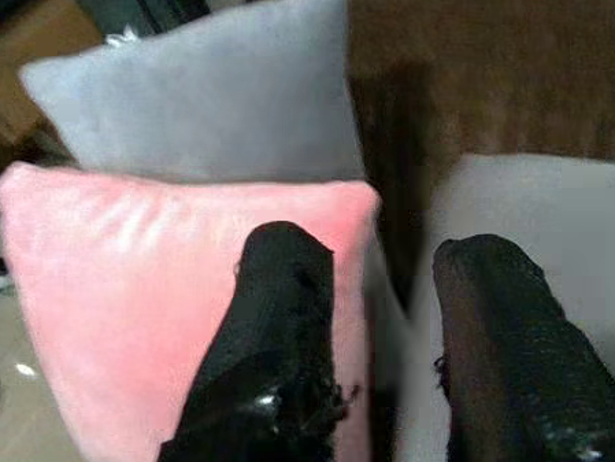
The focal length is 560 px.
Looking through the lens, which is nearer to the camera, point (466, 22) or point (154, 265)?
point (154, 265)

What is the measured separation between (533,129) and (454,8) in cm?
12.0

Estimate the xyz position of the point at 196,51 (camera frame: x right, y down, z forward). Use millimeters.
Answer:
(-81, -132, 408)

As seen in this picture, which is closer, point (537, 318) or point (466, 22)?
point (537, 318)

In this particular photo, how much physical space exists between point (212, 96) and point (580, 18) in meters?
0.27

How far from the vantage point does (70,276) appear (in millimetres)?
355

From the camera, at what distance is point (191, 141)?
1.359 ft

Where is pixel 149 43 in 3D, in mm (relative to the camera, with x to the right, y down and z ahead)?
(-121, -145, 430)

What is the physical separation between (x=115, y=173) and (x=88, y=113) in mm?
50

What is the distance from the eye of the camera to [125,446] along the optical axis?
15.04 inches

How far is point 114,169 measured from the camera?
449 mm

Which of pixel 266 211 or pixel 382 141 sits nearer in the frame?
pixel 266 211

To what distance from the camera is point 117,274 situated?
338 millimetres

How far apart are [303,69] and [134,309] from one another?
0.651ft

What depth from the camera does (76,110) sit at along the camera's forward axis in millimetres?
440

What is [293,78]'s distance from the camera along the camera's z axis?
39.7 centimetres

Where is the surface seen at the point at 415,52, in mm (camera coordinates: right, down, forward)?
(92, -151, 459)

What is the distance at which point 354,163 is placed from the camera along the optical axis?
17.71 inches

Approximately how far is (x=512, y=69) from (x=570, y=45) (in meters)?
0.04

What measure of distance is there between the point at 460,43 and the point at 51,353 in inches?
14.91

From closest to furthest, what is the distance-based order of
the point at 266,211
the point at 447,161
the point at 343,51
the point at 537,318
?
the point at 537,318 → the point at 266,211 → the point at 343,51 → the point at 447,161

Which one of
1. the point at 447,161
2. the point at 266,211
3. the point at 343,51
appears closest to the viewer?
the point at 266,211

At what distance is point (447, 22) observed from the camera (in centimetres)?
43.9
